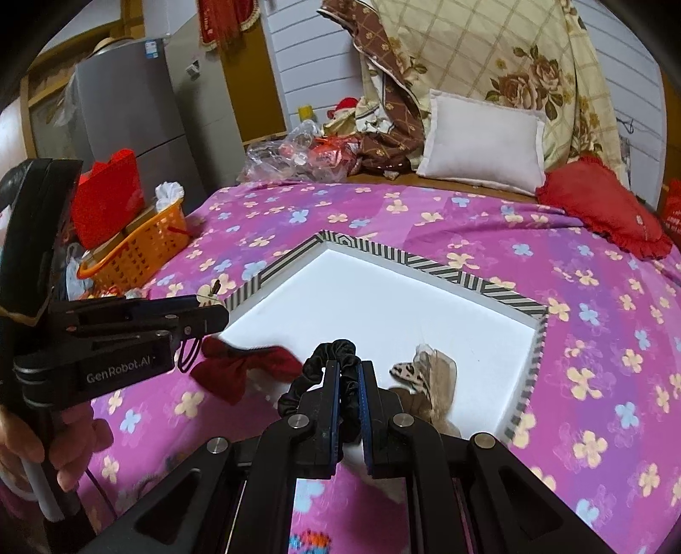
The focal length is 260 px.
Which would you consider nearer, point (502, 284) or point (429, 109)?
point (502, 284)

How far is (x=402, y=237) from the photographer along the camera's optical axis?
1.282ft

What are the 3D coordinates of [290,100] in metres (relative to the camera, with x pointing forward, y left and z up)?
(0.956, 0.247, 0.962)

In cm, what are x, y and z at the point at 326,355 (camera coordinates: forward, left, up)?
(13.9, 0.9, -2.8)

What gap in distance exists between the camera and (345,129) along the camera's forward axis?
33.20 inches

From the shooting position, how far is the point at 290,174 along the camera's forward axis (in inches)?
31.35

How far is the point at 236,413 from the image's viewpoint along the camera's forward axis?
0.232 m

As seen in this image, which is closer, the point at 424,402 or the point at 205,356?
the point at 424,402

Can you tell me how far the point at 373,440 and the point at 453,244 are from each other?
36.9 cm

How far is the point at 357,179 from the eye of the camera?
2.575 ft

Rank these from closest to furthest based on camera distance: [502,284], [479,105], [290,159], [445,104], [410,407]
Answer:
[410,407] → [502,284] → [479,105] → [445,104] → [290,159]

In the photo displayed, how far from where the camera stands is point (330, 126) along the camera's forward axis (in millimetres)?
846

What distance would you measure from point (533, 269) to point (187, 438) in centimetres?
49.3

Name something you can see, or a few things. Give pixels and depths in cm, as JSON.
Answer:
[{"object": "orange basket", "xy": [141, 243], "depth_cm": 44.8}, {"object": "black scrunchie", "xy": [336, 354], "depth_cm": 13.1}, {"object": "red bow", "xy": [238, 367], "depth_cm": 21.3}, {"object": "leopard-print bow", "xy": [430, 371], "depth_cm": 19.4}]

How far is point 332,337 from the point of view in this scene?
28.4 centimetres

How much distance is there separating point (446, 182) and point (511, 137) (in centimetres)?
28.6

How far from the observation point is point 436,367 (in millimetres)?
196

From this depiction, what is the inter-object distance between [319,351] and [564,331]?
287mm
